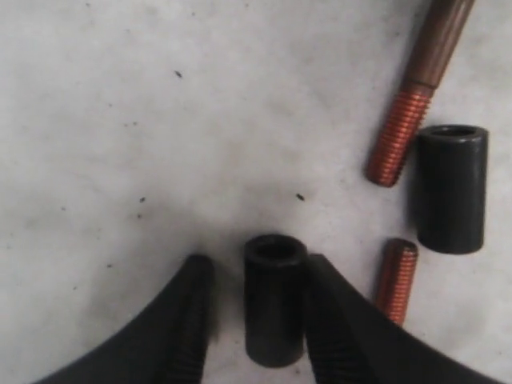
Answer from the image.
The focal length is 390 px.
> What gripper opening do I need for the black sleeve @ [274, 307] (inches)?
0.7 inches, roughly.
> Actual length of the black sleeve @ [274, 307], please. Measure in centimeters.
Probably 3.8 centimeters.
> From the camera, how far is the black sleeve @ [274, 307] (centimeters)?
Looks like 10.6 centimeters.
